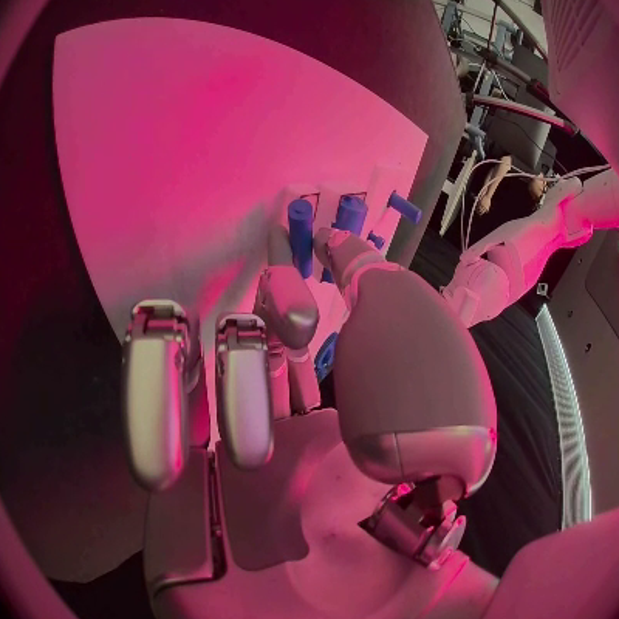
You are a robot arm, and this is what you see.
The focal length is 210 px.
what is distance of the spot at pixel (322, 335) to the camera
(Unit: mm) 318 mm
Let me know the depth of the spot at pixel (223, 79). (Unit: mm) 63 mm
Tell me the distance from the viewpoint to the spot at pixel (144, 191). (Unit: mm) 65 mm
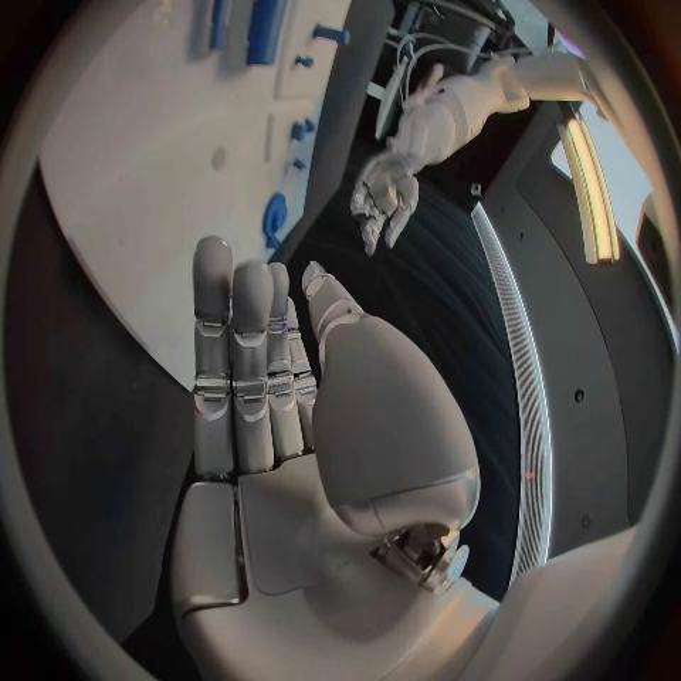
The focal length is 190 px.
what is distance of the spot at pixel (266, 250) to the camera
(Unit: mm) 334 mm
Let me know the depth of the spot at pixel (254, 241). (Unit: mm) 284 mm
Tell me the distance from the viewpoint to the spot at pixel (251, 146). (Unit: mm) 169 mm
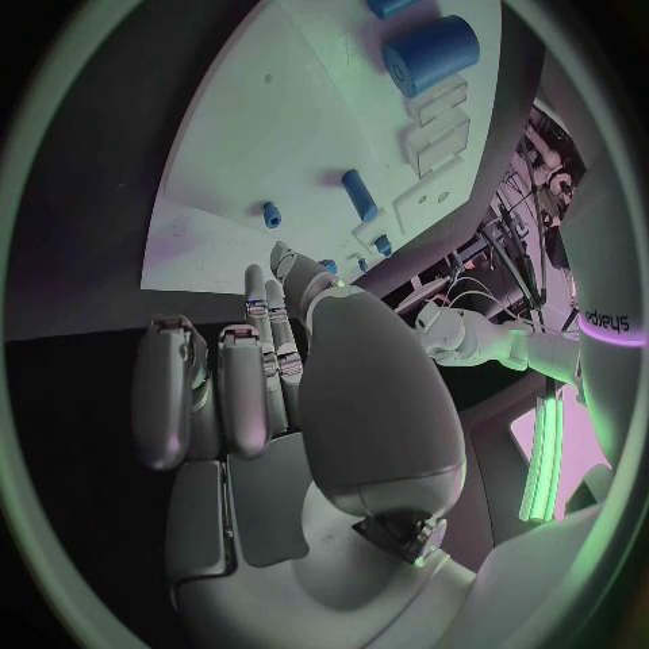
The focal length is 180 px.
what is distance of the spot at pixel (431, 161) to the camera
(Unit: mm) 139 mm
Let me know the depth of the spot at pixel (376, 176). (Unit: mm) 165 mm
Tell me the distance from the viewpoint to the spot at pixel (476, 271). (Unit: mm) 1171 mm
